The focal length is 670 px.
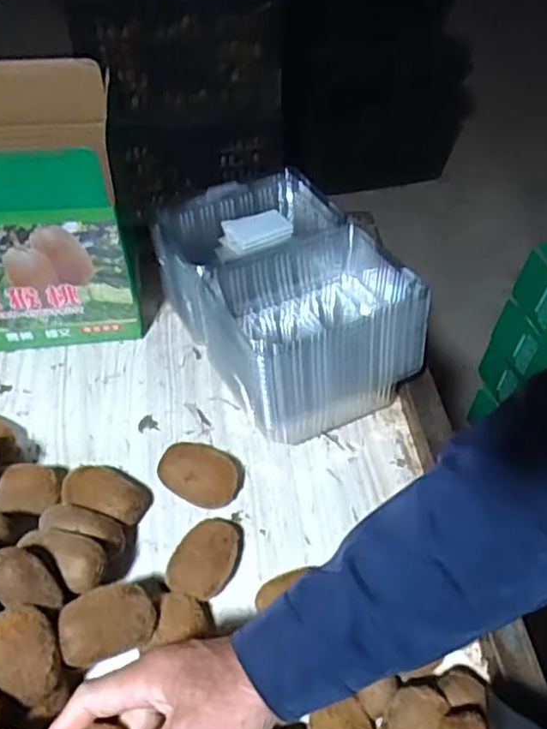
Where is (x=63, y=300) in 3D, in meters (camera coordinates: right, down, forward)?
(-0.205, -0.063, 0.667)

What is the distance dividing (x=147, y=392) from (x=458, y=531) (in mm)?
384

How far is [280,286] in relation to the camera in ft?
2.08

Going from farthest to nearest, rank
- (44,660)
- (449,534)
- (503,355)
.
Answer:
(503,355)
(44,660)
(449,534)

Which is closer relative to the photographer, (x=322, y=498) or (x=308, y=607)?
(x=308, y=607)

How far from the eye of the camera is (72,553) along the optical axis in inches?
19.09

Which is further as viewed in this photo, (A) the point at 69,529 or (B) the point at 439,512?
(A) the point at 69,529

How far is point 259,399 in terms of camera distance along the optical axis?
1.802 ft

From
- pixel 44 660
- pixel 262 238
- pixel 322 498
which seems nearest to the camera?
pixel 44 660

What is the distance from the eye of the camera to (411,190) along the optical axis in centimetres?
194.1

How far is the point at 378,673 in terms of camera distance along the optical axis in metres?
0.38

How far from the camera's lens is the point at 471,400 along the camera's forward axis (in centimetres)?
148.5

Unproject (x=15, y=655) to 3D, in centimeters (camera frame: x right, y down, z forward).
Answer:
(-16.1, 18.3, 42.2)

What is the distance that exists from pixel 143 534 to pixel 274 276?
0.850 ft

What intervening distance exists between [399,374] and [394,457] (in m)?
0.08

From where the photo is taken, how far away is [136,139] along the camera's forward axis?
150.1 centimetres

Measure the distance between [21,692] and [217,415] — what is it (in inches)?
11.60

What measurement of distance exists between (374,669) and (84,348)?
0.46 meters

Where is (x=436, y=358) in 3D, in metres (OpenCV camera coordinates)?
(0.359, -0.013, 1.457)

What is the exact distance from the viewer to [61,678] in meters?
0.45

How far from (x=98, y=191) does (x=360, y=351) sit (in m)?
0.26

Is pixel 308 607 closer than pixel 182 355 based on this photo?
Yes

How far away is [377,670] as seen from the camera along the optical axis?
37.5 centimetres
